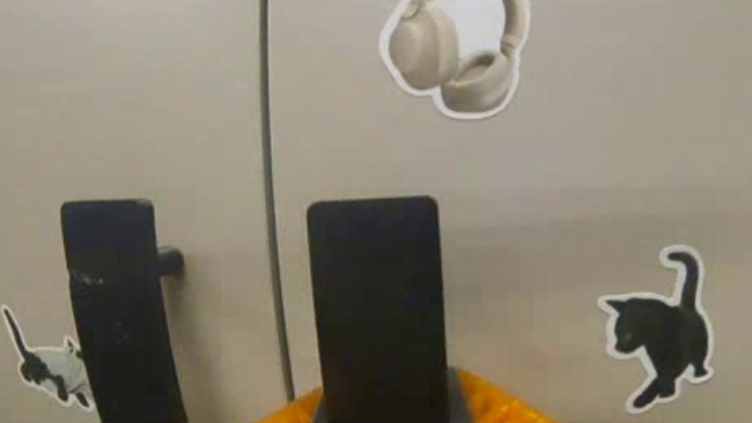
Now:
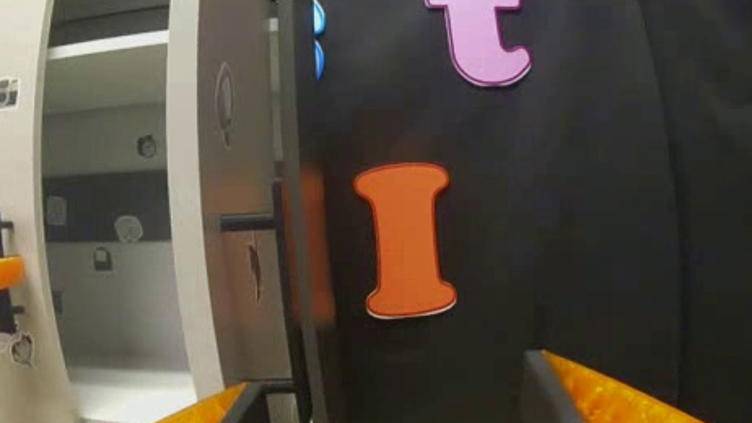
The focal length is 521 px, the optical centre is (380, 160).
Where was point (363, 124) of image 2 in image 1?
hidden
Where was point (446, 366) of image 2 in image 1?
hidden
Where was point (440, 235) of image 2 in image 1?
hidden
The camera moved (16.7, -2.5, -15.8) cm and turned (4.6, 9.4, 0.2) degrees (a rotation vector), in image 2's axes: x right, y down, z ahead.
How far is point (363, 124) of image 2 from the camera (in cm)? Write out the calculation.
In image 1: hidden, so can't triangulate
Depth by eye ≈ 69.4 cm
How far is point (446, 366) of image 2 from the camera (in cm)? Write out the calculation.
In image 1: hidden, so can't triangulate
Depth by eye ≈ 64.6 cm
